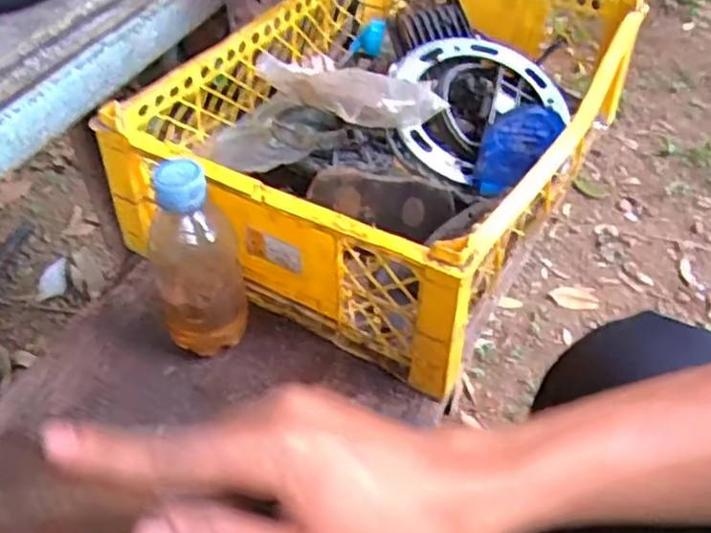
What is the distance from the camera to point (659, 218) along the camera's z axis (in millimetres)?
1189

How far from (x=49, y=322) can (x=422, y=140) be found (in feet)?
2.353

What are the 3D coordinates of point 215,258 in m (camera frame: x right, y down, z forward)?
(-0.096, -0.005, 0.481)

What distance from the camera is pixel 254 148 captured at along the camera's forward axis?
599 millimetres

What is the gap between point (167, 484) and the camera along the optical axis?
0.862 feet

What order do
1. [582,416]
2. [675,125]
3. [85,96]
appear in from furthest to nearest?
[675,125]
[85,96]
[582,416]

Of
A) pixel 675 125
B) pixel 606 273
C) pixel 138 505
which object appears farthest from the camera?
pixel 675 125

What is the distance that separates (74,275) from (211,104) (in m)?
0.601

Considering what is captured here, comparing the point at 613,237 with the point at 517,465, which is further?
the point at 613,237

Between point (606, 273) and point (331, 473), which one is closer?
point (331, 473)

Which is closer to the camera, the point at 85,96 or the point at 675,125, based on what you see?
the point at 85,96

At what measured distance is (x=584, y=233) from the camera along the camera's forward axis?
1.190 m

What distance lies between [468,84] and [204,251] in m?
0.364

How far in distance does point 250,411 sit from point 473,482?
96 mm

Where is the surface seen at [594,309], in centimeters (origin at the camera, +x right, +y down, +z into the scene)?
(36.9, 6.6, 108.8)

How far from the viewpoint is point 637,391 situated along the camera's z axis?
1.107 feet

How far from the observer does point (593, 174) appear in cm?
126.7

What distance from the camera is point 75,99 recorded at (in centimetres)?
51.6

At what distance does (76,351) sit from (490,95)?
461 mm

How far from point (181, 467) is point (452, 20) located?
0.578 m

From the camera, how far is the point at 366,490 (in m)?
0.278

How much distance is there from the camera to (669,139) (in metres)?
1.304

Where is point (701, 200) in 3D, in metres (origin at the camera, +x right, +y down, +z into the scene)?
(0.593, -0.113, 1.201)
